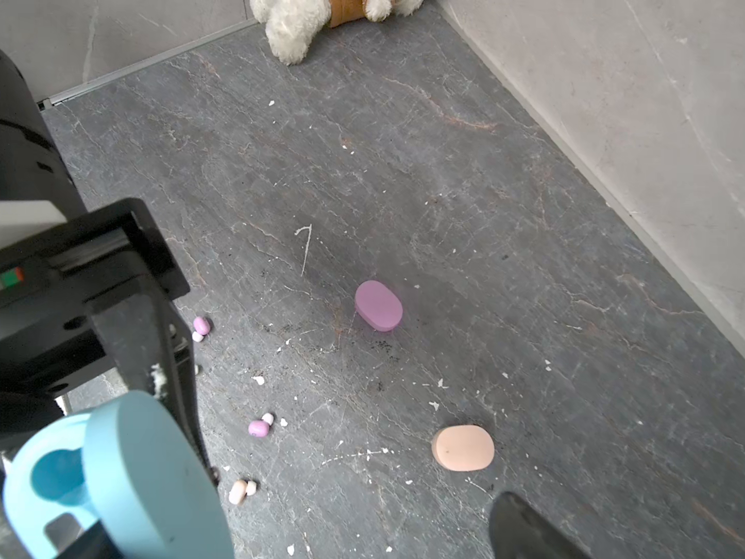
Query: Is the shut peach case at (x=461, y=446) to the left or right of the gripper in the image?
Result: right
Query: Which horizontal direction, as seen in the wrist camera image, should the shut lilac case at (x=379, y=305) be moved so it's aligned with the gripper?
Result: left
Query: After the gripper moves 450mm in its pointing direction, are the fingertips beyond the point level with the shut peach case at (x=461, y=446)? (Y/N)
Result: Y
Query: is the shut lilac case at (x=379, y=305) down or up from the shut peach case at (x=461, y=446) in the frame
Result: up
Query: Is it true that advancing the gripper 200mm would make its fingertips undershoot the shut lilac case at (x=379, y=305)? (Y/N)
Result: Y
